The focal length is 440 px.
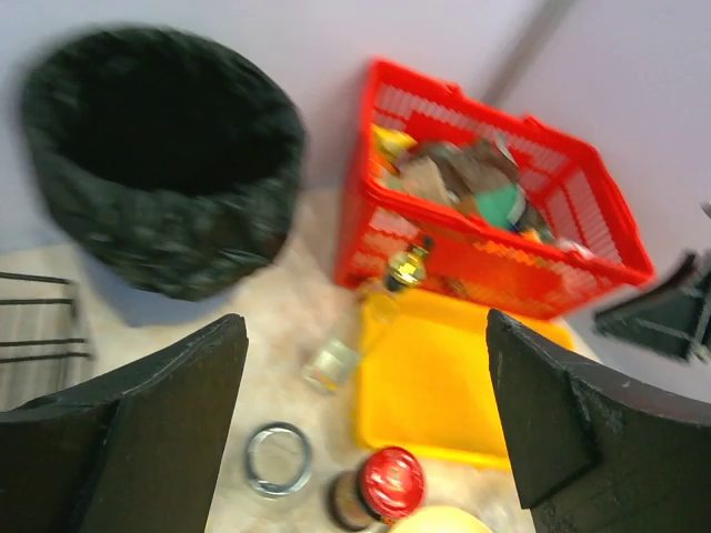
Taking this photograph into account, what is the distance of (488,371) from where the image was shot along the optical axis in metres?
0.706

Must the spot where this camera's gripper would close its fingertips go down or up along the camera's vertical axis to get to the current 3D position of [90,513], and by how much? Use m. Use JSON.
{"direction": "down", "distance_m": 0.021}

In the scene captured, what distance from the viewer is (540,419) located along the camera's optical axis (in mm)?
101

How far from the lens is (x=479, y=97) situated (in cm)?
90.5

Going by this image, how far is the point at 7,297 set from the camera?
514 millimetres

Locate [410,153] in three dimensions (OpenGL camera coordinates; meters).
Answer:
(0.088, 0.203, -0.778)

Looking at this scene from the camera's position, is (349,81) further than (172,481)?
Yes

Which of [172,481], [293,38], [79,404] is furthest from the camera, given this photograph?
[293,38]

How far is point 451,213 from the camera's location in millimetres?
515

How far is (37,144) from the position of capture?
1.058 ft

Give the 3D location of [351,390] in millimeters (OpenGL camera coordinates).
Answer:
(-13, -172, -605)

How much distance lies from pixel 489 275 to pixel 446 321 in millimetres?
125

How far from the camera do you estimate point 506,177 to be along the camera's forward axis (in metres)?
0.699

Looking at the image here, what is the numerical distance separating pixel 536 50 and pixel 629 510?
0.924 m

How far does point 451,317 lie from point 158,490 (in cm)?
65.2

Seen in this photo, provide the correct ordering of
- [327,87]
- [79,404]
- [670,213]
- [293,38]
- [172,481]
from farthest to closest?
[670,213], [327,87], [293,38], [172,481], [79,404]

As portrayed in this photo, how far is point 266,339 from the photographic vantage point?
0.604 meters

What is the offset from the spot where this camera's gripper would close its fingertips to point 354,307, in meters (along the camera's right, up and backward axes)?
(-0.011, -0.043, -0.536)

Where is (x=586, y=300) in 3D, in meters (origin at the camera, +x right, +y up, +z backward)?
(0.351, -0.052, -0.673)

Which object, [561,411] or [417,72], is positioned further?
[417,72]

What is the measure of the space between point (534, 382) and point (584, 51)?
844mm

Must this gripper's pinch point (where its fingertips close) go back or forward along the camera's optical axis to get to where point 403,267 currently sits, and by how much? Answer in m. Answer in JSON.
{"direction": "forward", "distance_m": 0.252}

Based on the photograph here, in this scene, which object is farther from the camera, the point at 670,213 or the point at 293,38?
the point at 670,213

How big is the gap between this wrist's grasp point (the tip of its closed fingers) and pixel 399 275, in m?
0.255

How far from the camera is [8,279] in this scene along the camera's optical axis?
0.527 m

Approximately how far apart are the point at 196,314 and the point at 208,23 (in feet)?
1.134

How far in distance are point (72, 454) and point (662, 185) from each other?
33.89 inches
